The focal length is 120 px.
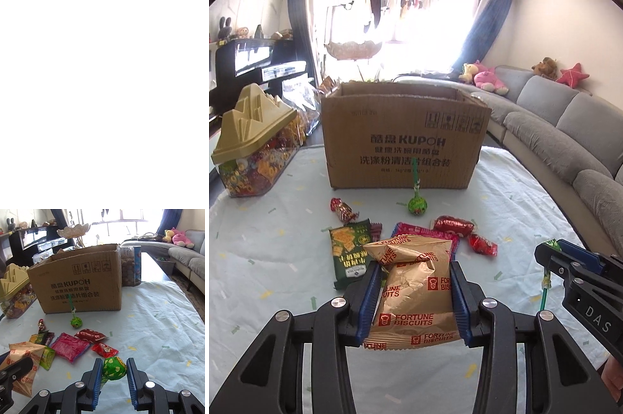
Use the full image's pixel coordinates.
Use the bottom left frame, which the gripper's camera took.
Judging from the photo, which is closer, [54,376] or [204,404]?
[204,404]

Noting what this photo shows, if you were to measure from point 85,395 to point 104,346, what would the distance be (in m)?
0.14

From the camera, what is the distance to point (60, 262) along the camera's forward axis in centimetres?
23.8

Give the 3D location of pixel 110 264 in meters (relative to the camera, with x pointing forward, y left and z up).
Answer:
(0.230, -0.014, 0.094)

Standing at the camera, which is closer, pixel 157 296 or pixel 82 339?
pixel 82 339

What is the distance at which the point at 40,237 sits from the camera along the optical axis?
1.88 meters

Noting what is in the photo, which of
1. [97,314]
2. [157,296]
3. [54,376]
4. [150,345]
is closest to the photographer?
[54,376]

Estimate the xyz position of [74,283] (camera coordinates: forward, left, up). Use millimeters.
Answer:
(270, 64, 64)

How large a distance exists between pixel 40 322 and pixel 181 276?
1.82 metres

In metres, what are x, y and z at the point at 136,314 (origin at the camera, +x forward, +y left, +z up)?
(0.286, -0.081, -0.005)

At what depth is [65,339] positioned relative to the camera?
0.23 metres

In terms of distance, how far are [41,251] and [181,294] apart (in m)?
1.81

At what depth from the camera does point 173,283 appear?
1.327 ft

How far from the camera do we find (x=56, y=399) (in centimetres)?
5.7

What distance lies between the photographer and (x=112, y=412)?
0.12 m

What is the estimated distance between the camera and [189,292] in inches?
42.89

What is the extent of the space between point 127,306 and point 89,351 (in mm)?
158

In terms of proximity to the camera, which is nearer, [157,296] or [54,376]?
[54,376]

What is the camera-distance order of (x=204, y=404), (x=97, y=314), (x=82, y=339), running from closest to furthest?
(x=204, y=404) < (x=82, y=339) < (x=97, y=314)

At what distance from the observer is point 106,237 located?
363.7 centimetres

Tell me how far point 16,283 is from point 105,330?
1.229ft

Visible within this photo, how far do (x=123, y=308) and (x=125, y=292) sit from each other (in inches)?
3.40

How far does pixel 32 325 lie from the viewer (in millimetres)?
317
